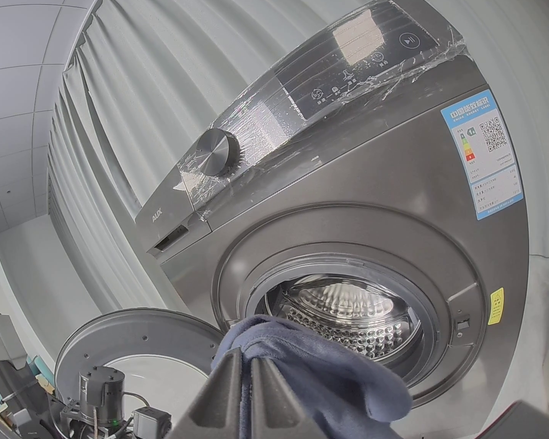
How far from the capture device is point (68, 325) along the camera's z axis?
186.2 cm

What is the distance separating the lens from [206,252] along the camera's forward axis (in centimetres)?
31.0

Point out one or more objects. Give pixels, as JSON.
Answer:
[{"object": "cloth", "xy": [333, 397]}]

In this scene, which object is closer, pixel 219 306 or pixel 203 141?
pixel 203 141

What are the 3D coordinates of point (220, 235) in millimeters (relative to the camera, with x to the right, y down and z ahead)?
(-78, 23, 284)

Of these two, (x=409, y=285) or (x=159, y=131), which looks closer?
(x=409, y=285)

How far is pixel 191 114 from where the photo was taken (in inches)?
32.55

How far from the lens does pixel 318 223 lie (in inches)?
9.22

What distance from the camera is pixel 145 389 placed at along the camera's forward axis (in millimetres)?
233

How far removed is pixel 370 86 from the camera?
6.12 inches

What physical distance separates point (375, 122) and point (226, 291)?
1.082 feet

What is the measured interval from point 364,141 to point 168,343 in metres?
0.415

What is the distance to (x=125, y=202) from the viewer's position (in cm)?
108.6

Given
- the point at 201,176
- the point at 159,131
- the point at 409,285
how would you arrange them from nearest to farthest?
the point at 409,285, the point at 201,176, the point at 159,131

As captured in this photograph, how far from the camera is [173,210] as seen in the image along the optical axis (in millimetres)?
300

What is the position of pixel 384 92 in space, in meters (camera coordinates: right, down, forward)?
(0.101, -0.115, 0.156)

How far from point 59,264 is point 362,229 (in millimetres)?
4232

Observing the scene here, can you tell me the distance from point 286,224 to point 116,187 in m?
1.334
